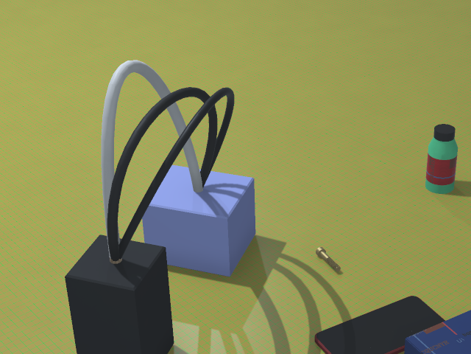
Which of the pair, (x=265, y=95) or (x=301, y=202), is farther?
(x=265, y=95)

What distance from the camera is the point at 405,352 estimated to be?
111.5cm

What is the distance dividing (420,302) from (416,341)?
95mm

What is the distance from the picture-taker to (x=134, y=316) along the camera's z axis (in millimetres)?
1025

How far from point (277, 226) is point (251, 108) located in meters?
0.374

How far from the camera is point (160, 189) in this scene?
1269 millimetres

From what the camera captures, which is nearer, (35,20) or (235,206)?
(235,206)

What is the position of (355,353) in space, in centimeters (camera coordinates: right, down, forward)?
(14.0, 20.6, 110.9)

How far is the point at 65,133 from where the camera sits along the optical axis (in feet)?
5.295

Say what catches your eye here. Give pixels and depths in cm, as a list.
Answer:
- bottle (441, 160): 138.4 cm

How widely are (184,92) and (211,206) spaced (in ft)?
0.726

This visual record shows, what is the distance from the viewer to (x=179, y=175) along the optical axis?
1.299 m

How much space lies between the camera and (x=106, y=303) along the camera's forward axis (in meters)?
1.030

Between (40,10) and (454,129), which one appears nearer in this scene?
(454,129)

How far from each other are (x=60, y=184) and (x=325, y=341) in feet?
1.776

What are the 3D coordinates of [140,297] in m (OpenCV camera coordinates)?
(-0.103, 0.129, 1.024)

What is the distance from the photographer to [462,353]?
1081 mm

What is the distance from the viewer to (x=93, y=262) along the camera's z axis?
1048 millimetres
